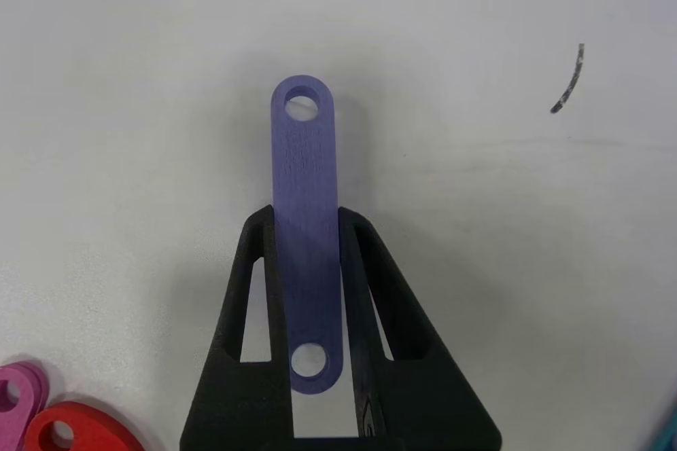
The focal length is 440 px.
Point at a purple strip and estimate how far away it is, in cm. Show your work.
Position in the image: (303, 138)
Edge pixels: (300, 75), (312, 393)
Apparent span = √((312 - 300)² + (393 - 75)²) = 318 px
Actual span ≈ 8.7 cm
Depth = focal length × actual span / apparent span = 440 × 8.7 / 318 = 12.0 cm
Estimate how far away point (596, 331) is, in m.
0.138
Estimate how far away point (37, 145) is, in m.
0.145
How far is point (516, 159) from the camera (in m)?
0.143
